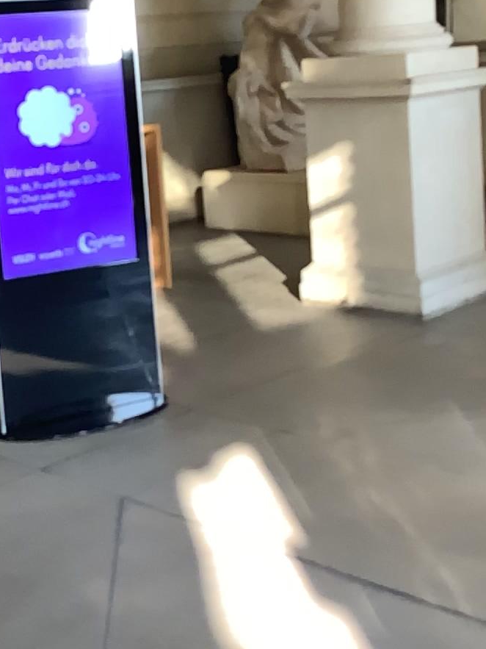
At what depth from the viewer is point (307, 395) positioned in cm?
506

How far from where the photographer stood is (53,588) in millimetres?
3461

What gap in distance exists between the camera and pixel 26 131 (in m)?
4.75

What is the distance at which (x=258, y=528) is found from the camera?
3809mm

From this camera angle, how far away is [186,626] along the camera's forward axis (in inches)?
126

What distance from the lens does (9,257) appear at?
15.7 ft

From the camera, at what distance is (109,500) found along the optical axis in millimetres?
4089

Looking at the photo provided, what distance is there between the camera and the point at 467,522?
3772 mm
